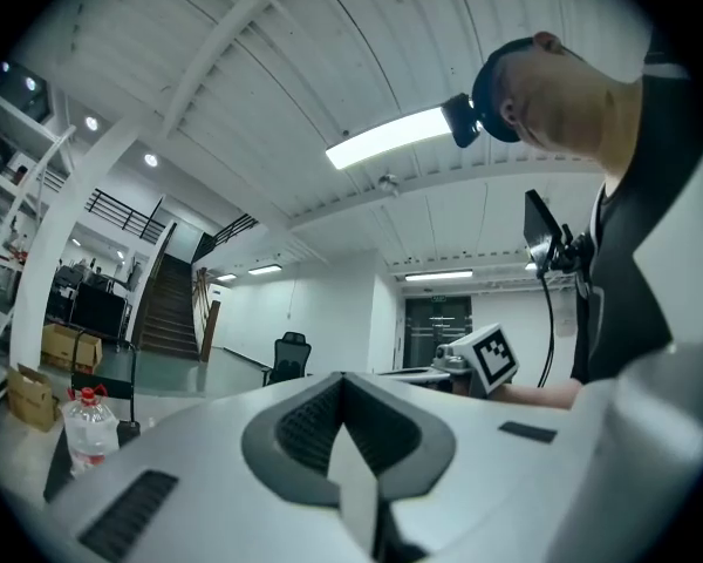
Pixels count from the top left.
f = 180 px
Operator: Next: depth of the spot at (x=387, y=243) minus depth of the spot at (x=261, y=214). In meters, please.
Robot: 0.77 meters
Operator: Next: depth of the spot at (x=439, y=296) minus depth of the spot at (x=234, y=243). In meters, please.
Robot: 0.61 meters
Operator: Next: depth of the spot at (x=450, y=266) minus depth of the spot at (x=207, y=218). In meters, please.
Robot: -2.94 meters
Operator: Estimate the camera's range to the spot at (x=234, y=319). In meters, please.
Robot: 4.76 meters
